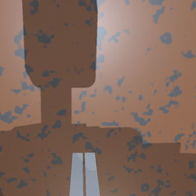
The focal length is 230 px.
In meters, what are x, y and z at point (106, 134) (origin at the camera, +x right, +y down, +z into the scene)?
(0.007, 0.029, 0.175)

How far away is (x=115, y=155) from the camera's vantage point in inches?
7.09

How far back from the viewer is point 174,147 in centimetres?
18.3

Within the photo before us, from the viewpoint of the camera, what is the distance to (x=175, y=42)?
0.162 metres

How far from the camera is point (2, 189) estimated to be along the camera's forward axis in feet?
0.586

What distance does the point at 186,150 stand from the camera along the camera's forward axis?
7.28 inches

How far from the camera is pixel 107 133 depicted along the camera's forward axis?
0.175m

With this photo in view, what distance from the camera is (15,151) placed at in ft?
0.561

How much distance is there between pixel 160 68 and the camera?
0.543ft

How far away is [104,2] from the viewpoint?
15.1 cm
